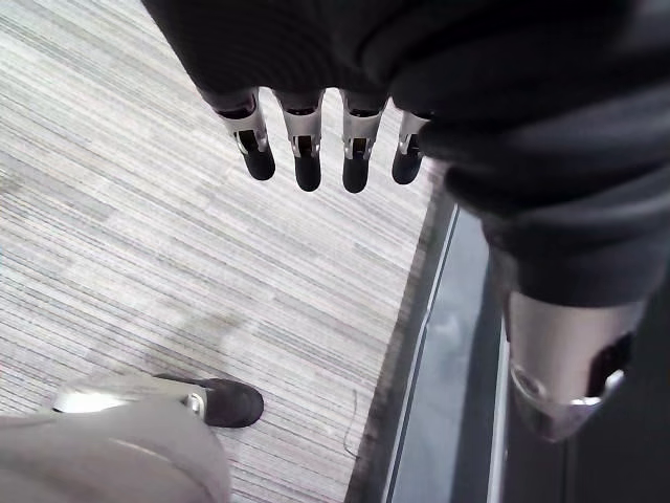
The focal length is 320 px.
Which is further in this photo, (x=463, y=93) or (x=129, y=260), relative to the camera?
(x=129, y=260)

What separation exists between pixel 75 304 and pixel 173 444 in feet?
1.408

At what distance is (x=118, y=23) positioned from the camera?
677 millimetres

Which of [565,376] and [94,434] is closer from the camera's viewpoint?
[565,376]

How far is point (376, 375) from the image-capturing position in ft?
2.125

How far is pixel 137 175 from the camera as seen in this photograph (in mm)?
598

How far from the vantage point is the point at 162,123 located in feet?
2.126

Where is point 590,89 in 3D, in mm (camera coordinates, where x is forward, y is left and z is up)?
(45, -35, 24)

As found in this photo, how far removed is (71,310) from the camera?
1.638ft

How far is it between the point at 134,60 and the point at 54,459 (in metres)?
0.793

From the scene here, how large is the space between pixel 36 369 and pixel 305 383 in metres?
0.405

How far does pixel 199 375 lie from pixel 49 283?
0.272 metres

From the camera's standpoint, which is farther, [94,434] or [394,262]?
[394,262]

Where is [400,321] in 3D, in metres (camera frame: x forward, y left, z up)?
(0.708, -0.123, -0.132)

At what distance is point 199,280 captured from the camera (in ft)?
1.904

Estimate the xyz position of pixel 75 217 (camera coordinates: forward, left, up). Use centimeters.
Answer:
(53.9, 45.5, 7.4)

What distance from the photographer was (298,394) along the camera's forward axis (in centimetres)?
58.3

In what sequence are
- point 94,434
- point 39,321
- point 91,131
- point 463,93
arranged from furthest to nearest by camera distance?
point 91,131 → point 39,321 → point 94,434 → point 463,93

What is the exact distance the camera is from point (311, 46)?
7.6 centimetres

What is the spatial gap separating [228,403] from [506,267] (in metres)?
0.489

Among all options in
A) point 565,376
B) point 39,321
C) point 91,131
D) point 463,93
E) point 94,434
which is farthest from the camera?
point 91,131

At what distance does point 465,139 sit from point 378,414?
0.650m

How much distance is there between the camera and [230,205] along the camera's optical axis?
0.646 metres
